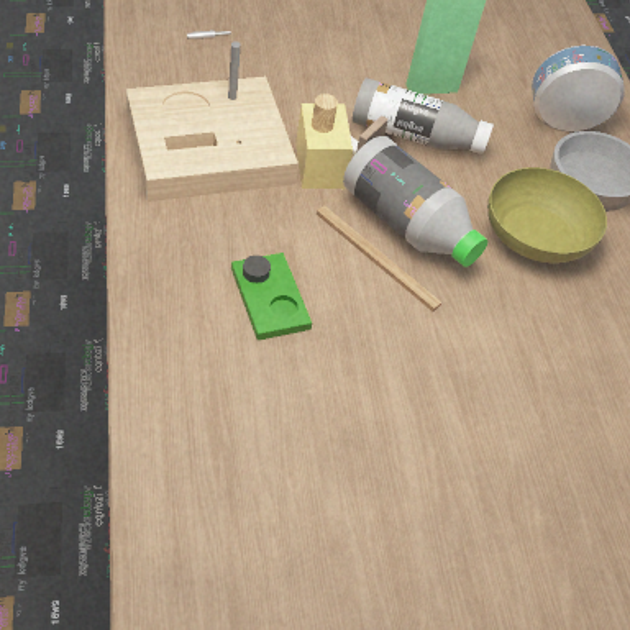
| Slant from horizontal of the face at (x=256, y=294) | 0° |
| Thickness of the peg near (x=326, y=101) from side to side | 21 mm |
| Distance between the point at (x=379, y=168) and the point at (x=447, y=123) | 113 mm |
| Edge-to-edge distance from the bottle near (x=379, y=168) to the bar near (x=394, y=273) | 23 mm |
